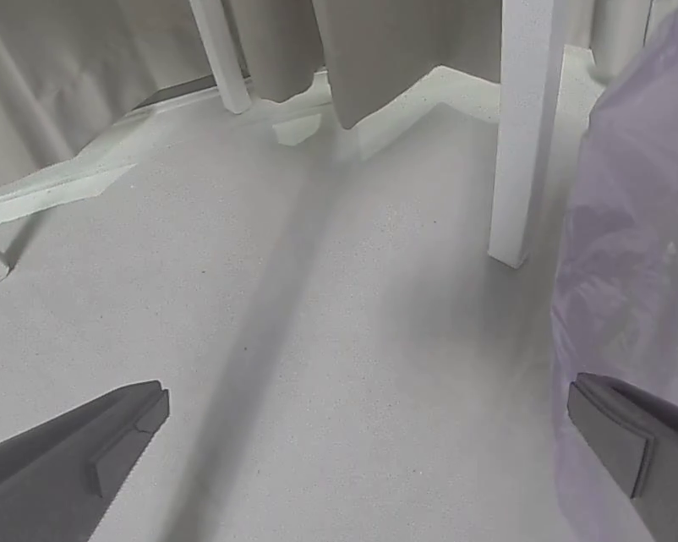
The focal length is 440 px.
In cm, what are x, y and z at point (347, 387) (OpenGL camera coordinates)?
(0.5, -7.5, -28.2)

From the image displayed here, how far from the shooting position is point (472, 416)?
0.841ft

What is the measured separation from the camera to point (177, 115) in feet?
1.74

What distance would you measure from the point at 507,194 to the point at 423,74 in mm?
245

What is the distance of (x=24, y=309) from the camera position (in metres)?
0.37

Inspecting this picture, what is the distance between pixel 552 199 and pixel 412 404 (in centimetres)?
21.5

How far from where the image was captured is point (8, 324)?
36.3 centimetres

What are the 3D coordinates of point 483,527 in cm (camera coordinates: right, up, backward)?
(7.5, -14.1, -22.0)

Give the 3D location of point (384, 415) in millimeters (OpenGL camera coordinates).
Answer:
(27, -89, -268)

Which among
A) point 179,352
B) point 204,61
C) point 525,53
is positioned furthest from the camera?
point 204,61

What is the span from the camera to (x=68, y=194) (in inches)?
18.35

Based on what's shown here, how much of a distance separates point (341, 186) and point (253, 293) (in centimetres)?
12.9

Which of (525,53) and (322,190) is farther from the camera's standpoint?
(322,190)

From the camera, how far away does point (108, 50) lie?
437mm

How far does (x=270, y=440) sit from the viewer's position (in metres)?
0.27

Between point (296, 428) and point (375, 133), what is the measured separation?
0.30m

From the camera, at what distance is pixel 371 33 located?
1.177 ft

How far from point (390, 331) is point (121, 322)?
21.6 cm

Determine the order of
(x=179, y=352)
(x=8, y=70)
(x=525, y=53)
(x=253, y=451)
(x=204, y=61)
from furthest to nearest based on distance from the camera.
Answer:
1. (x=204, y=61)
2. (x=8, y=70)
3. (x=179, y=352)
4. (x=253, y=451)
5. (x=525, y=53)

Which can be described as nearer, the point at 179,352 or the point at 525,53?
the point at 525,53

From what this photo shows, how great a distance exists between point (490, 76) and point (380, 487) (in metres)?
0.40

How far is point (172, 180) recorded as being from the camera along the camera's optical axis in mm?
447

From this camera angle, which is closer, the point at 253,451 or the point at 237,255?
the point at 253,451
